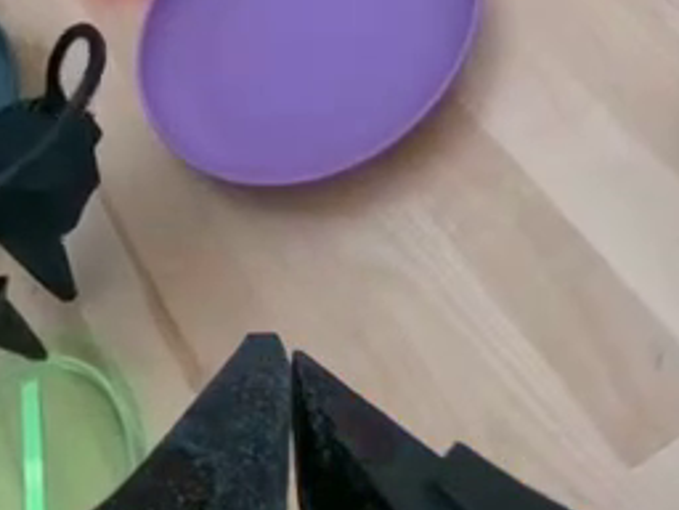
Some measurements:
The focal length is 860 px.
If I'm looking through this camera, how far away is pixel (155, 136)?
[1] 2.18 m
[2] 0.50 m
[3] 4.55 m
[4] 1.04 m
[2]
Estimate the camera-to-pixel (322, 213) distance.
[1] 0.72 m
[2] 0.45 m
[2]
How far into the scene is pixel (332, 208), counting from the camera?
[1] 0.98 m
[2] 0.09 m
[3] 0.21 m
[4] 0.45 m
[4]
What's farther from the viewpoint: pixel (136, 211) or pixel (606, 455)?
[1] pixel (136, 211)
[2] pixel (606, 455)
[1]
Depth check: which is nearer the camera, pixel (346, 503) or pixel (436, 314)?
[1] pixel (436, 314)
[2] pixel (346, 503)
[2]
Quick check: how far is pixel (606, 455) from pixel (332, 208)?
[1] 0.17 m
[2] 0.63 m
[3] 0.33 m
[1]
